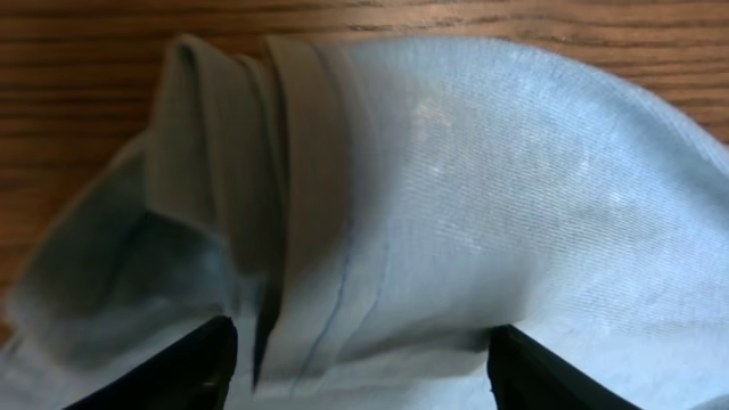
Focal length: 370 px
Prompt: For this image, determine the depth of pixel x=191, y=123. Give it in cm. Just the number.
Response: 8.3

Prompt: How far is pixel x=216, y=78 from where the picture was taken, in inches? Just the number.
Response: 3.2

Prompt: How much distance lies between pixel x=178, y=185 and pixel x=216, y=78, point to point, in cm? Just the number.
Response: 2.6

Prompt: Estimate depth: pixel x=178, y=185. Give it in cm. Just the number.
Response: 8.4

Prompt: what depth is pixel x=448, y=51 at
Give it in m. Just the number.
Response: 0.086

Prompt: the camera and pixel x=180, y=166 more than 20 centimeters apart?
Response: Nope.

